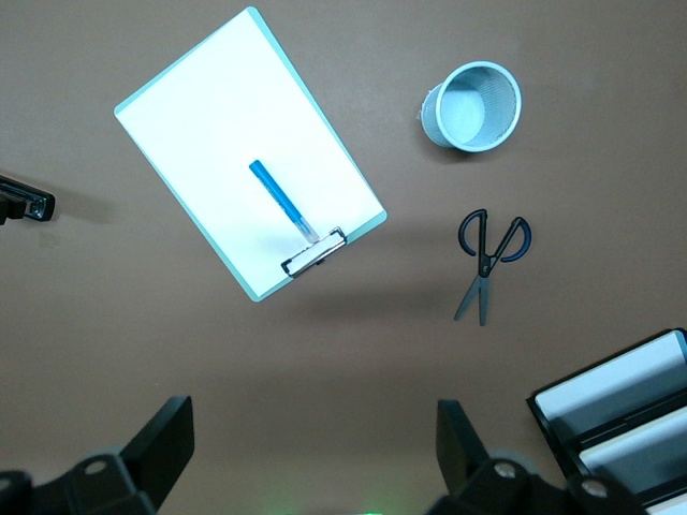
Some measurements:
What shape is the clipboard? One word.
Rectangular

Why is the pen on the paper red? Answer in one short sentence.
The pen on the paper is blue, not red.

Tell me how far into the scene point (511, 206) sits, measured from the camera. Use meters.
0.549 metres.

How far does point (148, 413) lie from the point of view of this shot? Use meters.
0.621 metres.

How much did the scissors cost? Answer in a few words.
Can't tell from the photo.

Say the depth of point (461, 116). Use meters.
0.514 metres.

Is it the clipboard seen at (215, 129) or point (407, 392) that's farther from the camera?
Point (407, 392).

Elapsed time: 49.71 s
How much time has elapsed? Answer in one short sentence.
The elapsed time is 49.71 s.

